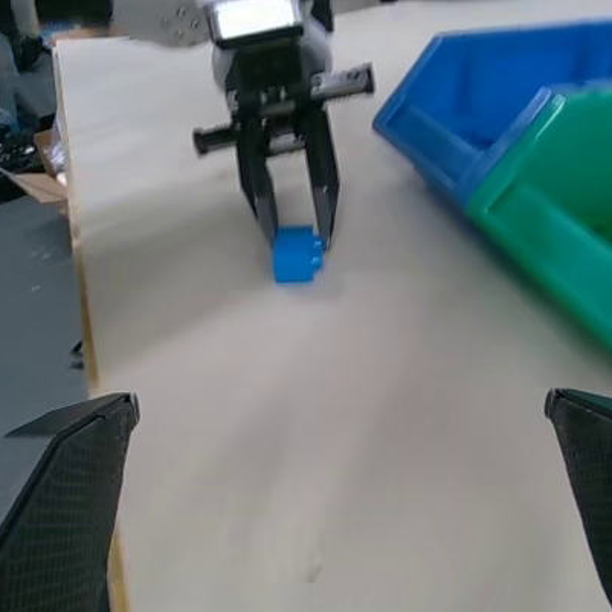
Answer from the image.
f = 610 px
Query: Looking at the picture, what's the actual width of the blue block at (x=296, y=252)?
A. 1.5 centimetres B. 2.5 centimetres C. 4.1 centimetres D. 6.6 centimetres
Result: B
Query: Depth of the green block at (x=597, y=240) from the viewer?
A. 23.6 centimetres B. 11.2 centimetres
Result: A
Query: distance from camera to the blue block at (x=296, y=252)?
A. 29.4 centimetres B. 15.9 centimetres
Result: A
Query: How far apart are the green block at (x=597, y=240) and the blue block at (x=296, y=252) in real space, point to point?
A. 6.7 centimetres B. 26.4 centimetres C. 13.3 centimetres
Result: C
